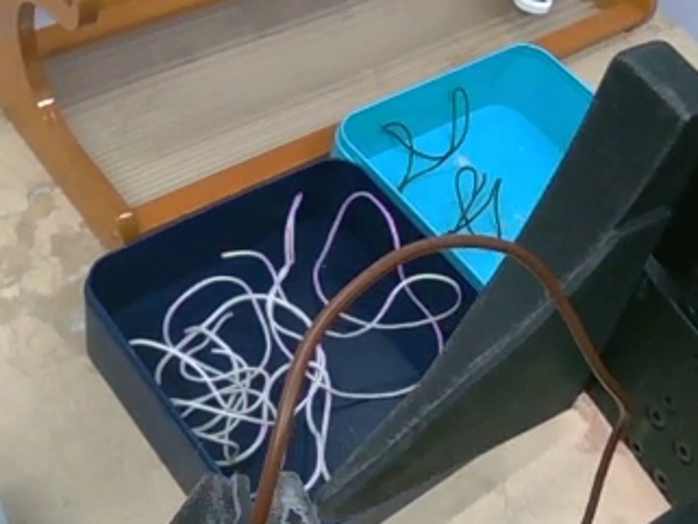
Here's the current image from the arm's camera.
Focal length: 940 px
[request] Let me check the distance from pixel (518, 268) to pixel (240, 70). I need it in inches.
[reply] 20.1 inches.
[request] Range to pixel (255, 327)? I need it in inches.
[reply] 20.9 inches.
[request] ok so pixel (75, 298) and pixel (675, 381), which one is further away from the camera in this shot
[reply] Pixel (75, 298).
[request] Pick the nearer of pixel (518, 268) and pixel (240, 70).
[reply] Pixel (518, 268).
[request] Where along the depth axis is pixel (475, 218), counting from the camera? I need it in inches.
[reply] 24.7 inches.
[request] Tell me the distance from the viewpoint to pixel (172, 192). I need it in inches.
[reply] 22.3 inches.
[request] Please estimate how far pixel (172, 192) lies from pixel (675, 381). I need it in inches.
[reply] 16.1 inches.
